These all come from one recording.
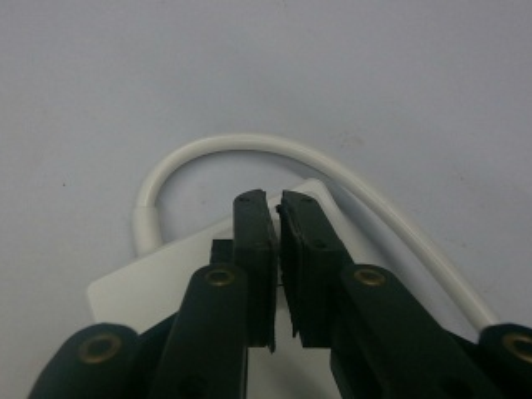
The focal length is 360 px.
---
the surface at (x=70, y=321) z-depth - 5.1 in.
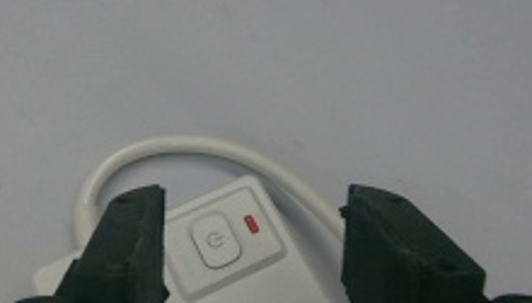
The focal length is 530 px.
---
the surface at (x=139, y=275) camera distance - 2.9 in.
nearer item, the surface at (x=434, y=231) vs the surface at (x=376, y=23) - The surface at (x=434, y=231).
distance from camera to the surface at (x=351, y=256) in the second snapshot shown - 4.1 in.
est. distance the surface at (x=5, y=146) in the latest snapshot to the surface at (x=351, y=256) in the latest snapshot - 6.6 in.
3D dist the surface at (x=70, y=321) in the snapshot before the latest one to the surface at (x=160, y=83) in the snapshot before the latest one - 4.2 in.
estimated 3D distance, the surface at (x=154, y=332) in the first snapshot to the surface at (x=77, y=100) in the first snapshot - 5.2 in.
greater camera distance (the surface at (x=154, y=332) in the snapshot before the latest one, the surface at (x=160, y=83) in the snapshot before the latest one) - The surface at (x=160, y=83) in the snapshot before the latest one.
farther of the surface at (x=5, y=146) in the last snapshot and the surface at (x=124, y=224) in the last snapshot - The surface at (x=5, y=146) in the last snapshot.
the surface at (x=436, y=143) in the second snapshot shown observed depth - 9.2 in.
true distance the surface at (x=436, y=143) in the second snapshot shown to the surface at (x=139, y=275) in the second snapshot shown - 7.2 in.
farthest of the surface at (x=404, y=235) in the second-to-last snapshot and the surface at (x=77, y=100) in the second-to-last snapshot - The surface at (x=77, y=100) in the second-to-last snapshot.
